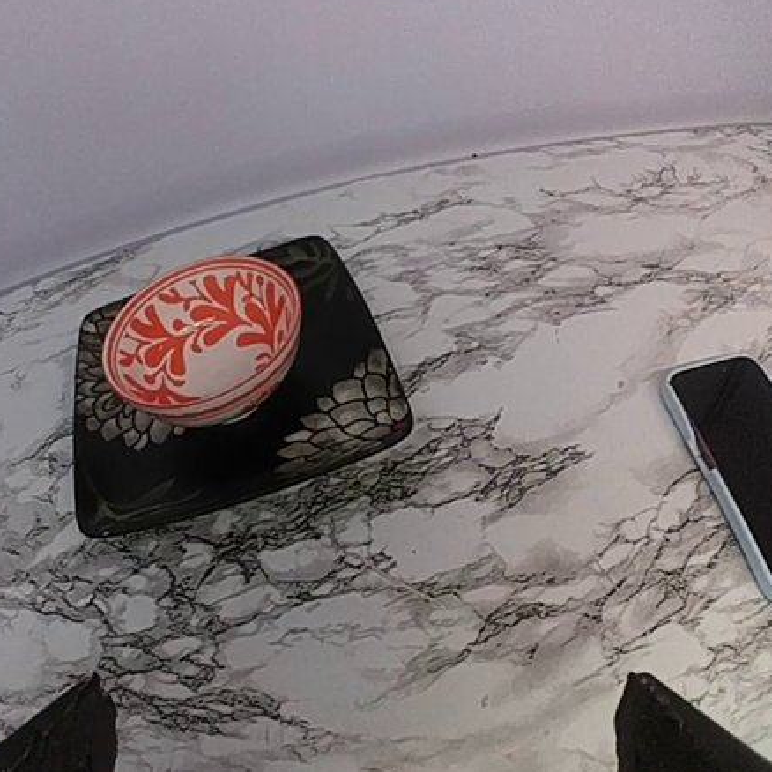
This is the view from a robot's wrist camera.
**Question:** Is the claim 'the red-and-white bowl at (203, 342) is not on the right side of the photo' correct? Answer in JSON.
**Answer:** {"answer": "yes"}

**Question:** To reach the black plate at (145, 475) from the image centre, should the gripper move away from or towards the image's right edge? Answer in JSON.
**Answer:** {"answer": "away from"}

